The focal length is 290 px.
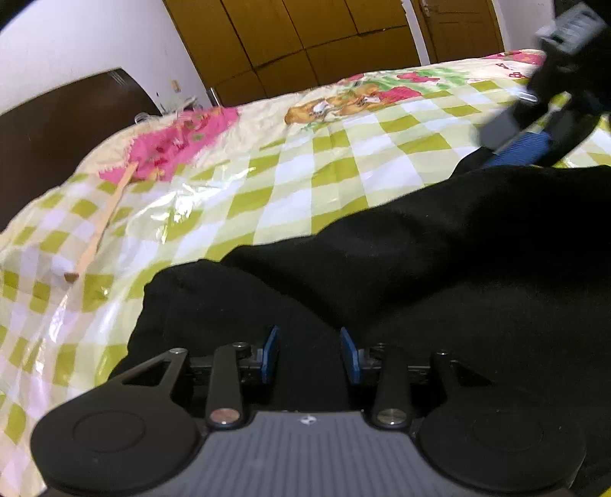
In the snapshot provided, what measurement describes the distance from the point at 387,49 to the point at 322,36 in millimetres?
476

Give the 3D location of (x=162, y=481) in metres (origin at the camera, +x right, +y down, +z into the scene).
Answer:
(-0.026, 0.040, 0.037)

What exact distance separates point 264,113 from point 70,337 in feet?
2.773

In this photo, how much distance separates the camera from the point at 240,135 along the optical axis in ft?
2.299

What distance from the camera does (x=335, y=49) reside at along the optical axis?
1.597 metres

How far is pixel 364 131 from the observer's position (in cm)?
38.9

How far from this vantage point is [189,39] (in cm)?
154.0

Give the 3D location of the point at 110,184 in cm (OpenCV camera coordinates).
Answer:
(-47.0, -19.8, 56.0)

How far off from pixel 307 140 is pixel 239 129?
0.419 metres

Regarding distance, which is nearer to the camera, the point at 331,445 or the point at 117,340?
the point at 331,445

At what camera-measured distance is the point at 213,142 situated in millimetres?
703

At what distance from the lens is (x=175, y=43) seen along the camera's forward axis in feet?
4.890

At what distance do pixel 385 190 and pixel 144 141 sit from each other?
76.2 cm

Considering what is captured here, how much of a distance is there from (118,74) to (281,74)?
1207 mm

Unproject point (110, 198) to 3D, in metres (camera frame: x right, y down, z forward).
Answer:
(-0.438, -0.152, 0.529)

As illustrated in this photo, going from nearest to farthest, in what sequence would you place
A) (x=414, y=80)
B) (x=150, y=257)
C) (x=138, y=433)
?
(x=138, y=433) < (x=150, y=257) < (x=414, y=80)

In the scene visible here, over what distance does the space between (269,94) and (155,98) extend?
894mm

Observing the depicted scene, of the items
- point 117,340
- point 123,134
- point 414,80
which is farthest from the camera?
point 123,134

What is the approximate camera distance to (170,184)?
506mm

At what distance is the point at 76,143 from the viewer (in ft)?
2.236

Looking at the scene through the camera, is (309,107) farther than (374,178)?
Yes

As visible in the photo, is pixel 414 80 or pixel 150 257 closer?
pixel 150 257

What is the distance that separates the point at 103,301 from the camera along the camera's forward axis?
300 millimetres
